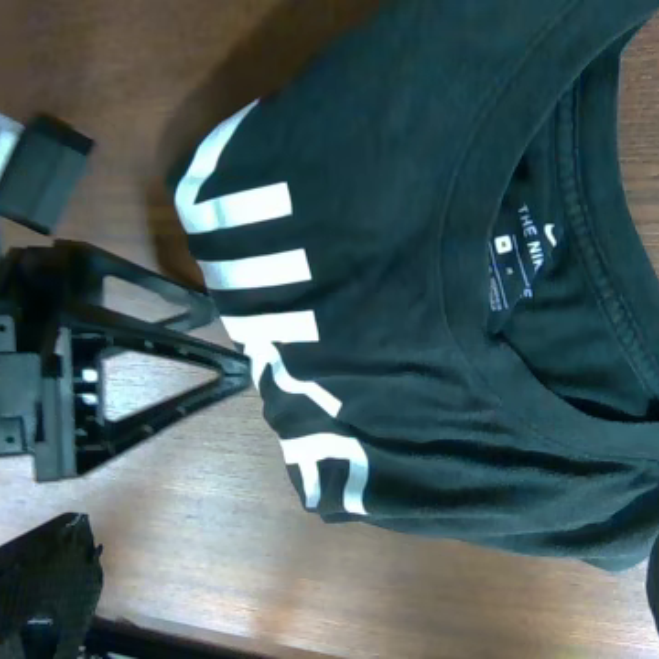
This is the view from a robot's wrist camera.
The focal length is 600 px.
How far to the side of the end effector does the collar at pixel (528, 275) lie, in centimetres? Roughly is fine. right 7 cm
How far must I push the gripper forward so the fingertips line up with the collar at pixel (528, 275), in centimetres? Roughly is fine. 17 cm
